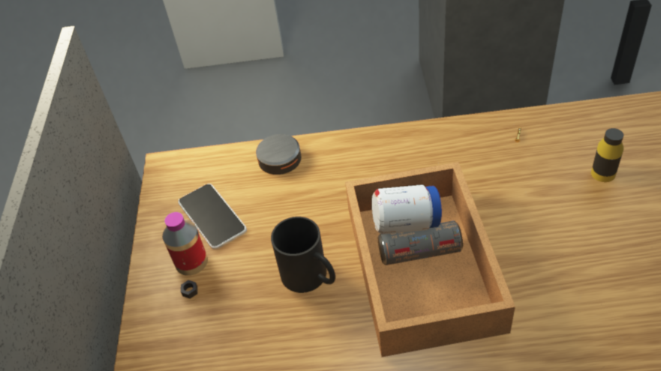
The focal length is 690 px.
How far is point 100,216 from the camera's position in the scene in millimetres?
1205

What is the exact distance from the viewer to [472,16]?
220.3 centimetres

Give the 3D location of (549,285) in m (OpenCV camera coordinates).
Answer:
(0.350, 0.159, 1.108)

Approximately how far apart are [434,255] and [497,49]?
1.349m

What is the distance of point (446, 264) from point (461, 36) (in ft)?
4.225

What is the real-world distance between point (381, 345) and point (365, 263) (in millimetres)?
129

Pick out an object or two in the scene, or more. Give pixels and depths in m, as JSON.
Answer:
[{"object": "mug", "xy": [304, 264], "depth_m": 1.088}, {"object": "can", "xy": [420, 243], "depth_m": 1.126}, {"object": "bottle", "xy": [608, 156], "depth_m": 1.194}]

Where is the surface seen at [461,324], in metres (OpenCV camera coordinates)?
(0.191, 0.203, 1.015)

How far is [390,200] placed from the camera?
42.86 inches

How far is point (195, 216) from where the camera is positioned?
4.157 ft

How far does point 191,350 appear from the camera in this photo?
42.95 inches

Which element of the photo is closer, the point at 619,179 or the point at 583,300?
the point at 583,300

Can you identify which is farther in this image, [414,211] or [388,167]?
[388,167]

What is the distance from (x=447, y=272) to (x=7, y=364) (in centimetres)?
65.9

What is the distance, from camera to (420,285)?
1.128 metres

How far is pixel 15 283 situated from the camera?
2.878 feet

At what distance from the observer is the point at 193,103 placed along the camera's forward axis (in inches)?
114.99

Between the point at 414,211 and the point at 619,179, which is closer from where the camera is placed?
the point at 414,211
